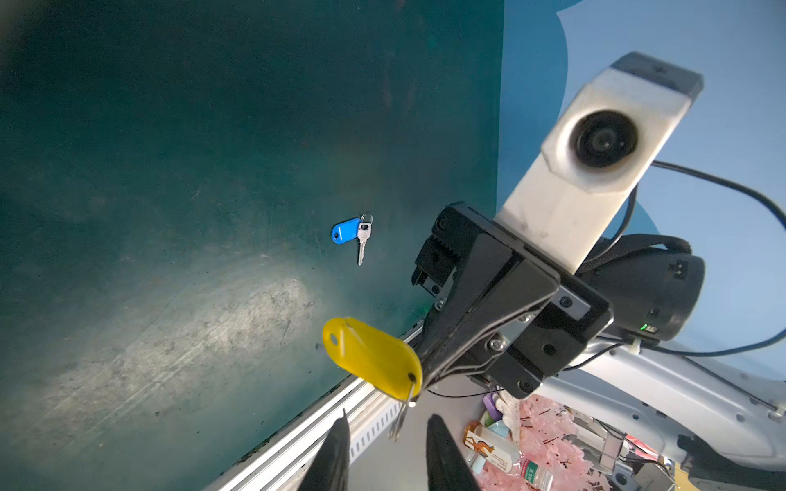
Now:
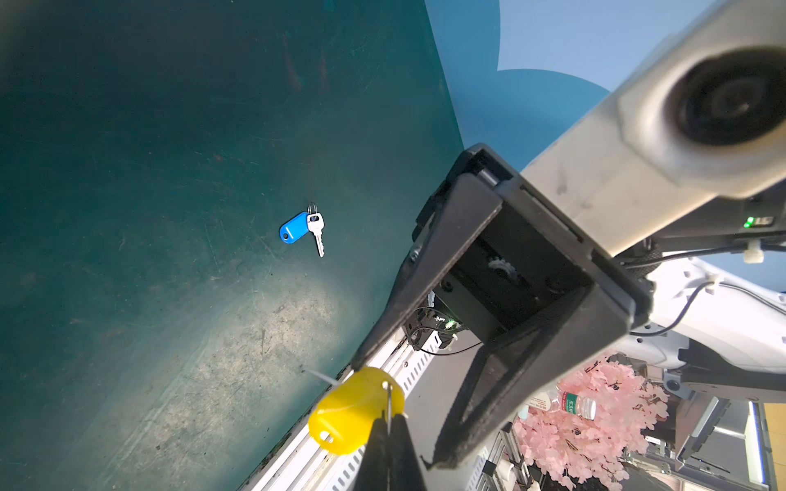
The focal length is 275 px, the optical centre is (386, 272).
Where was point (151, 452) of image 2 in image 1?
[149, 416]
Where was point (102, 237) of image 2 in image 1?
[180, 183]
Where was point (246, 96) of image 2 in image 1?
[344, 95]
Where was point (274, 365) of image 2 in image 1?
[288, 358]
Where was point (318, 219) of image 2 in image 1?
[367, 228]
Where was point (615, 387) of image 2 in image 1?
[565, 465]
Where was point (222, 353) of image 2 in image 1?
[247, 333]
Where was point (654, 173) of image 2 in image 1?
moved
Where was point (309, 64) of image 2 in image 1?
[401, 86]
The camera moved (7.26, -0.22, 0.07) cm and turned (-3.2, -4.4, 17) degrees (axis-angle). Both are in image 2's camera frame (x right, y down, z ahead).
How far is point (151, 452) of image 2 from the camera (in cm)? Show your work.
Match in image 1: (149, 416)
Lens distortion: small, but non-square pixels can throw off triangulation
Depth ~ 24.9 cm
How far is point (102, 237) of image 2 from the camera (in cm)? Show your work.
Match in image 1: (180, 183)
Lens distortion: small
Corrected for the turn = (180, 183) rotated by (3.2, 4.4, -17) degrees = (191, 230)
Disparity in x = 191 - 102 = 89 px
Pixels from centre = 191 - 386 = -195 px
Depth = (focal length * move right - pixels from centre * move ahead) / disparity = (275 * 7.26 - (-195) * 0.07) / 89 = (1996.5 - (-13.65)) / 89 = 2010.15 / 89 = 22.6 cm
